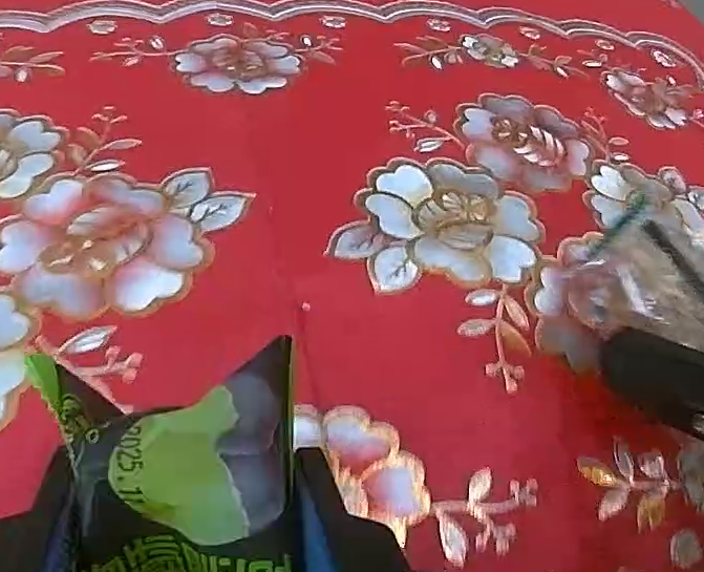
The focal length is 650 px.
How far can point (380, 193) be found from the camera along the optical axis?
0.207 meters

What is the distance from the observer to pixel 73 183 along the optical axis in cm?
18.4

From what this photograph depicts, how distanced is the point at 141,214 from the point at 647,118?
23.5 cm

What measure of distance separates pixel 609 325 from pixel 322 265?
8.2 cm

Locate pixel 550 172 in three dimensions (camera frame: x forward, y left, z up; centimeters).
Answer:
(23.4, -7.6, 4.2)

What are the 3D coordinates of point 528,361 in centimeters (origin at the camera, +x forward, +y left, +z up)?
(18.1, -5.1, -2.1)

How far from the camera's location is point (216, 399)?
0.102m

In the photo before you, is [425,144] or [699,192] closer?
[425,144]

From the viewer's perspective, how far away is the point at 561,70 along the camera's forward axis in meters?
0.285

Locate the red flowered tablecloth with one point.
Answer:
(192, 117)

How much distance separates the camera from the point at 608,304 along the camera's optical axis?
0.158m

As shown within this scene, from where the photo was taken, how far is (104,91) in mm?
213

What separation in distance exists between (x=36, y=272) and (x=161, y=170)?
0.175ft

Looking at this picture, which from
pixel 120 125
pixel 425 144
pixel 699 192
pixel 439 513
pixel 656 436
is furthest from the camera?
pixel 699 192

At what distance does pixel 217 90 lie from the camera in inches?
8.81

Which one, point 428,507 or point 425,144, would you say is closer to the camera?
point 428,507

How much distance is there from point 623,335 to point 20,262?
0.534 feet

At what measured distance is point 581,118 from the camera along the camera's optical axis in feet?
0.864

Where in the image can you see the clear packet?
(648, 273)
